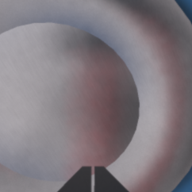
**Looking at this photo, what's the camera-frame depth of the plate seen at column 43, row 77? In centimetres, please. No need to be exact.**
21 centimetres or so.

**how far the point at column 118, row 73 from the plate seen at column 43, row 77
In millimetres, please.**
~58 millimetres

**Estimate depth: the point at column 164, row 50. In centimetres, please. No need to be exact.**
19 centimetres.

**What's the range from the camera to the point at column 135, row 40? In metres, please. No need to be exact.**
Looks like 0.20 metres.

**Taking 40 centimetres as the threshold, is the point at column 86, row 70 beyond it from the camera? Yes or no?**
No.

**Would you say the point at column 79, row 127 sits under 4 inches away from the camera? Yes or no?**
No.

